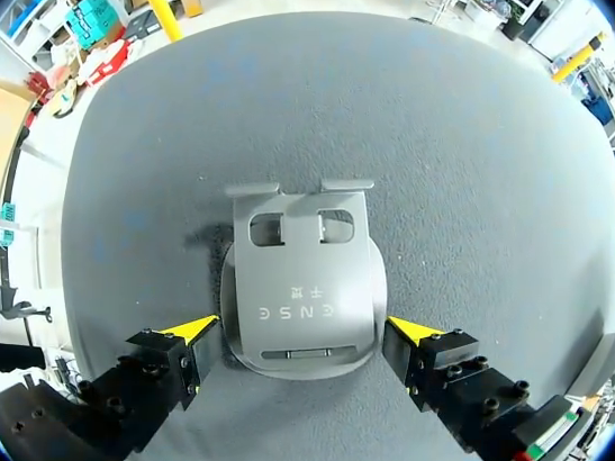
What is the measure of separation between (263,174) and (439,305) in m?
0.120

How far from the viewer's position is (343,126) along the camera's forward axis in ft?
0.414

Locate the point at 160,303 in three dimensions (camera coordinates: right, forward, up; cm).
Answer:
(-8.1, 10.8, -3.9)

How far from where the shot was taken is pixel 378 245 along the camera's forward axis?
11.7 cm

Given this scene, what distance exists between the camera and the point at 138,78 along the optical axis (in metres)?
0.130

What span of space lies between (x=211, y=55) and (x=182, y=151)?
87 mm

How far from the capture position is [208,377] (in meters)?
0.104

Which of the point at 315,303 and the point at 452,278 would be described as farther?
the point at 452,278

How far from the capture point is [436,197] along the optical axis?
4.83 inches

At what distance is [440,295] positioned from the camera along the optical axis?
115 mm

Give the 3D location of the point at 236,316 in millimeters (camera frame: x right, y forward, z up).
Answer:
(-34, 107, -42)

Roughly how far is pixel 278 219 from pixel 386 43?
0.171 m

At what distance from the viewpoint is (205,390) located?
0.102 meters

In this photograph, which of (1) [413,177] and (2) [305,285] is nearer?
(2) [305,285]

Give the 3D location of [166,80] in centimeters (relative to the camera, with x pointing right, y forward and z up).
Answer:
(-10.5, 12.9, 11.4)

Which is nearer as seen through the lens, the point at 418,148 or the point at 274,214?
the point at 274,214

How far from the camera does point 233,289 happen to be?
109 millimetres

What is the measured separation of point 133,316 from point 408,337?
14.3cm

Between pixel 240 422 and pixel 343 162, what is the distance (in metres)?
0.159

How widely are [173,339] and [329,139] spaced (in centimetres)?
12.1

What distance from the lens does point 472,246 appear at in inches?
4.70
